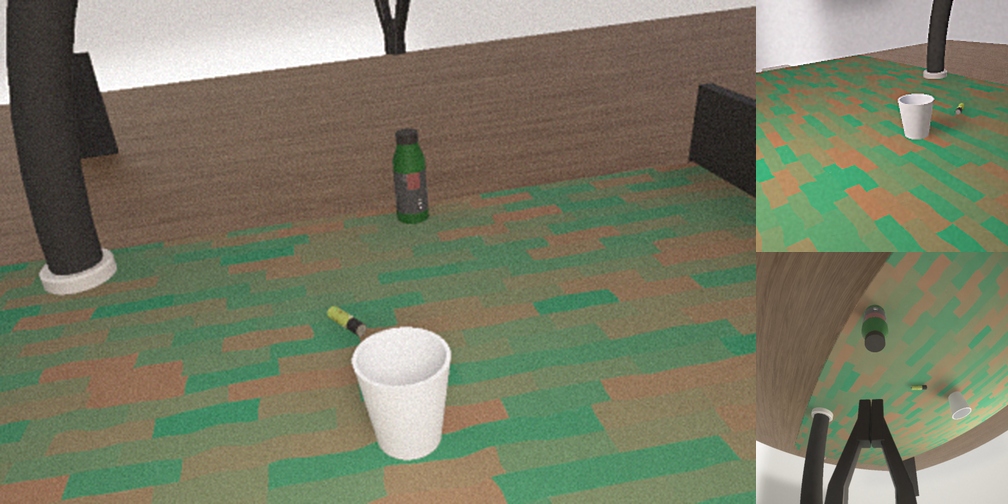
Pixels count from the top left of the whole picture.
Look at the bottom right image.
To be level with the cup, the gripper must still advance 18cm.
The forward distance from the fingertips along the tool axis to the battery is 22cm.
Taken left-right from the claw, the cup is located 27cm right.
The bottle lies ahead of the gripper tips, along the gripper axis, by 12cm.
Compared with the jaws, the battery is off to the right.
